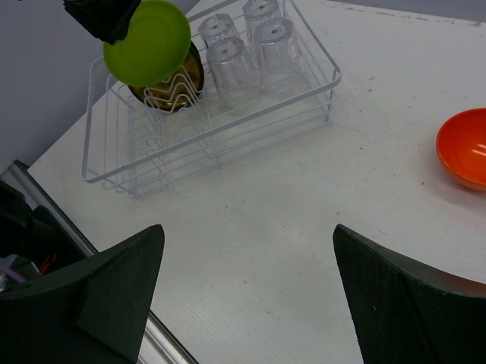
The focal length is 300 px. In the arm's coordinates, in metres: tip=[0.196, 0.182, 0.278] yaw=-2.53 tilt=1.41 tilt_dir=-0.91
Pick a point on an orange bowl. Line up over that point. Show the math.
Orange bowl: at (461, 136)
Where the gripper would land: (311, 303)
Offset right in the picture ~ 0.214 m
Offset up in the picture ~ 0.185 m
Picture right, in the arm's axes = (cos(yaw), sin(yaw)) = (cos(-2.53), sin(-2.53)) = (-0.819, -0.574)
Picture up, in the arm's axes = (-sin(yaw), cos(yaw)) = (0.574, -0.819)
Move = offset right * picture right + offset up * picture up = 0.214 * (-0.819, -0.574) + 0.185 * (0.574, -0.819) = (-0.069, -0.274) m
Goal = tip + move = (0.196, 0.182) + (-0.069, -0.274) = (0.127, -0.092) m
Length of the move = sqrt((-0.069)**2 + (-0.274)**2) = 0.283 m
Lined up to begin with (within 0.02 m)? 0.283 >= 0.02, so no
